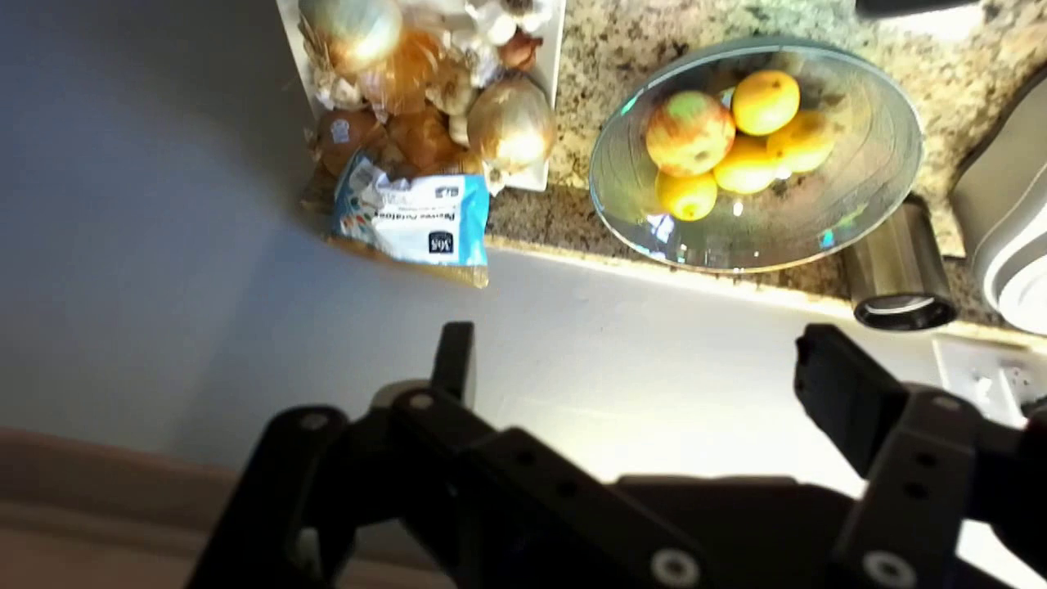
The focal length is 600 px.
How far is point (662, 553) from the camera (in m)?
0.071
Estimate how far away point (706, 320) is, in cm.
70.3
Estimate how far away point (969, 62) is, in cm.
54.1
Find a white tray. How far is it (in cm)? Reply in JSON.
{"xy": [543, 68], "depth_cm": 57.9}
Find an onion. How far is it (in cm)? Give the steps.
Location: (510, 115)
Edge pixels: (492, 85), (527, 166)
Size in pixels = √((527 − 492)² + (166 − 85)²) = 88 px
Real size ≈ 8.4 cm
Depth = focal length × real size ÷ size in pixels = 600 × 8.4 ÷ 88 = 57.3 cm
